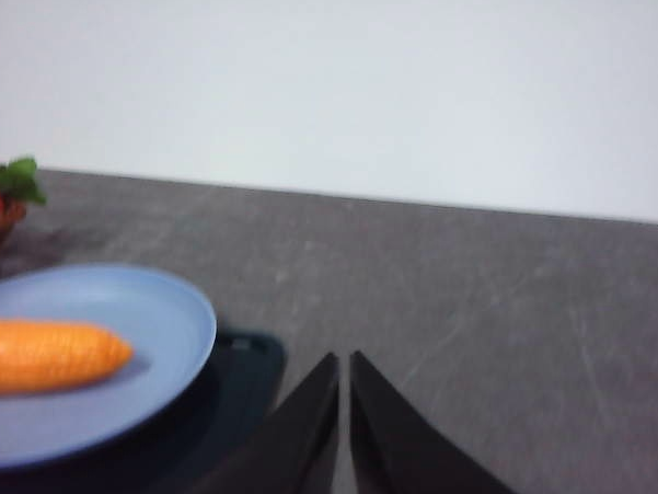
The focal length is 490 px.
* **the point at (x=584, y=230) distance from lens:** 66.0cm.
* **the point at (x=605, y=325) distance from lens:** 44.4cm.
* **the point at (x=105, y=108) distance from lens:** 70.5cm.
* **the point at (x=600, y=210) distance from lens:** 68.7cm.
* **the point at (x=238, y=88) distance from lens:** 67.3cm.
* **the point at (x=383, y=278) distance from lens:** 49.7cm.
